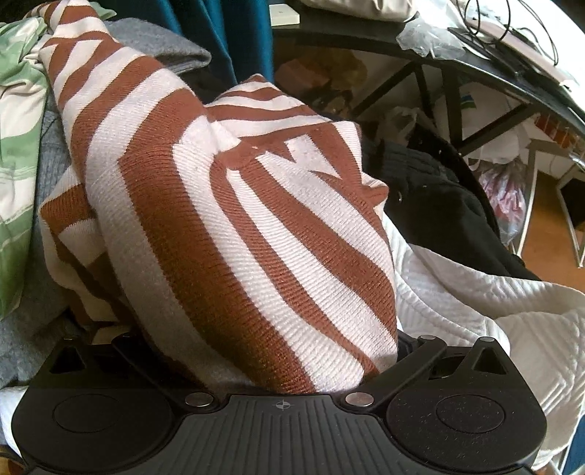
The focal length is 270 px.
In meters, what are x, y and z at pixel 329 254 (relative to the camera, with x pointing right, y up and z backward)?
(0.016, 0.001, -0.085)

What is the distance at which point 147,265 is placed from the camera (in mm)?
67

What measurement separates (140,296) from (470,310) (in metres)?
0.167

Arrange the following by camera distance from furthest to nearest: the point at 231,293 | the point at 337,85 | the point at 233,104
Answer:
the point at 337,85, the point at 233,104, the point at 231,293

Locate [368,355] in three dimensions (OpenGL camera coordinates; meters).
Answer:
(0.026, -0.029, -0.073)

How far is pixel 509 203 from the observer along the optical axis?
694 mm

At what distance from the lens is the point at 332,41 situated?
0.282 metres

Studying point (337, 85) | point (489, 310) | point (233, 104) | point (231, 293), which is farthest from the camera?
point (337, 85)

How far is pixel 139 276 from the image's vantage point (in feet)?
0.223

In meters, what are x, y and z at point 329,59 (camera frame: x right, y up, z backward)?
(0.152, 0.574, -0.642)

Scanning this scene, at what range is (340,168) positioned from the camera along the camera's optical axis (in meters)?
0.140

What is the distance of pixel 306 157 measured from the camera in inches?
5.44

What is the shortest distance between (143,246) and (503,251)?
20.5cm

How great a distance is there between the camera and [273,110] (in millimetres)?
171

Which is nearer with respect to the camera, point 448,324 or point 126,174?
point 126,174

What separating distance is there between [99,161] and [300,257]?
68 mm

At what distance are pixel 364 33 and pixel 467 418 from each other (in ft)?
1.368

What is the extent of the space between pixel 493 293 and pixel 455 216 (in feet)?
0.182

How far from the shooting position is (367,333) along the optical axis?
0.076 metres

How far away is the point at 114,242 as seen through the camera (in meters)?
0.068

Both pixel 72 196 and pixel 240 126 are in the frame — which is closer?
pixel 72 196

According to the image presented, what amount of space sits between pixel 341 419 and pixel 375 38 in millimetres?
407

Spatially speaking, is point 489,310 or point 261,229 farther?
point 489,310
